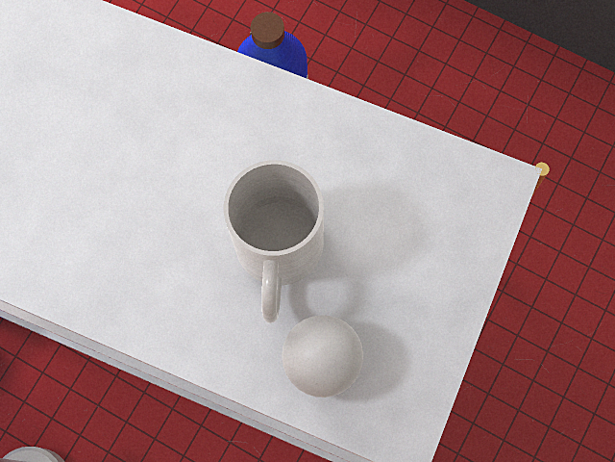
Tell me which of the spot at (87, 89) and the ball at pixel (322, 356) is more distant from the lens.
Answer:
the spot at (87, 89)
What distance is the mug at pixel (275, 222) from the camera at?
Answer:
approx. 70.6 cm
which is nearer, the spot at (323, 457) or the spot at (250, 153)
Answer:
the spot at (250, 153)
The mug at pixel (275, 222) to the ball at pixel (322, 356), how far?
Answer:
approx. 12.6 cm
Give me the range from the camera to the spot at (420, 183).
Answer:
approx. 71.7 cm
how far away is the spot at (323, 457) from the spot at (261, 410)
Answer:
approx. 28.4 cm
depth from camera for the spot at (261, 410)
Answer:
approx. 67.1 cm
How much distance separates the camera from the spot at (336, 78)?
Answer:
approx. 105.6 cm
